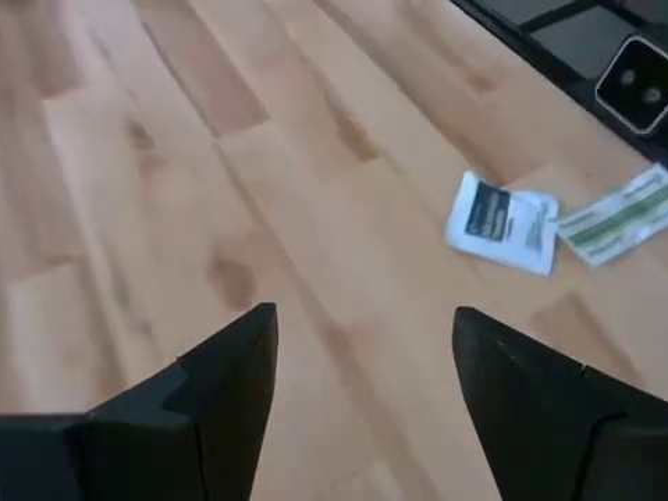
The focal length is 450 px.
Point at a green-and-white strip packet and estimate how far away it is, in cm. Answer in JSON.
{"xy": [656, 202], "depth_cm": 25.3}
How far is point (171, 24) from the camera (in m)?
0.357
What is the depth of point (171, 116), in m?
0.302
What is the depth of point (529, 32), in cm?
33.5
